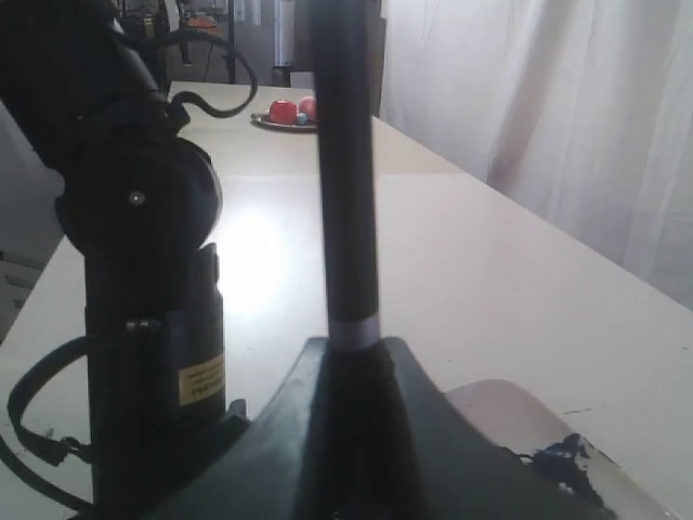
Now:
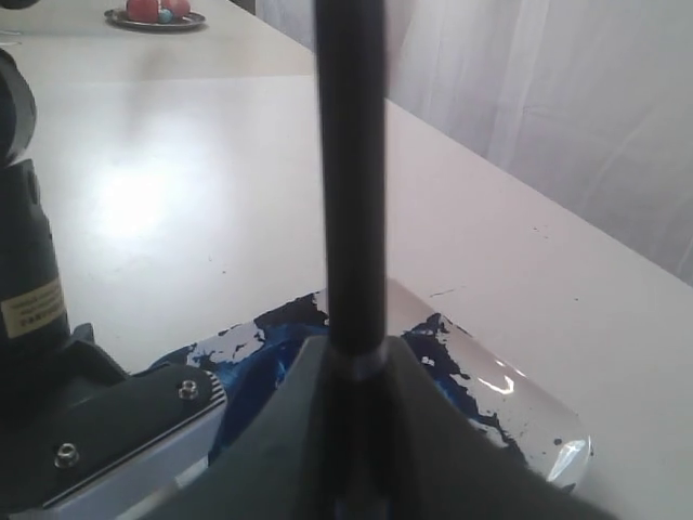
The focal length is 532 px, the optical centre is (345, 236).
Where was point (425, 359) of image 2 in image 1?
[562, 485]
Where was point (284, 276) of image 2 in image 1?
hidden
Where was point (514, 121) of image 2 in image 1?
[654, 229]
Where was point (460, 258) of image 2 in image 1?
[598, 373]
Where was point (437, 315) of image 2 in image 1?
[576, 436]
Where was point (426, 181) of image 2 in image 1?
[555, 285]
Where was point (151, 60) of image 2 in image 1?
[287, 157]
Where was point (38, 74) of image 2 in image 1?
hidden
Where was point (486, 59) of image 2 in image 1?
[621, 164]
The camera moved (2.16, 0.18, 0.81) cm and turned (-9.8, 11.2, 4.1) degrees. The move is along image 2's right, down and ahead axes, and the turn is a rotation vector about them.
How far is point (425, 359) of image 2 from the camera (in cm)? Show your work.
In image 1: (562, 485)
Lens distortion: small
Corrected for the turn = (562, 485) rotated by (9.8, -11.2, -4.1) degrees = (451, 360)
Parallax in x = 451 - 425 = 26 px
Pixels from centre = 451 - 345 = 106 px
Depth = (focal length * move right - pixels from centre * move ahead) / parallax = (532 * 2.16 - 106 * 0.81) / 26 = (1149.12 - 85.86) / 26 = 1063.26 / 26 = 40.9 cm
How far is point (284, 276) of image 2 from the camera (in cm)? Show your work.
In image 1: hidden, so can't triangulate
Depth ≈ 50.8 cm
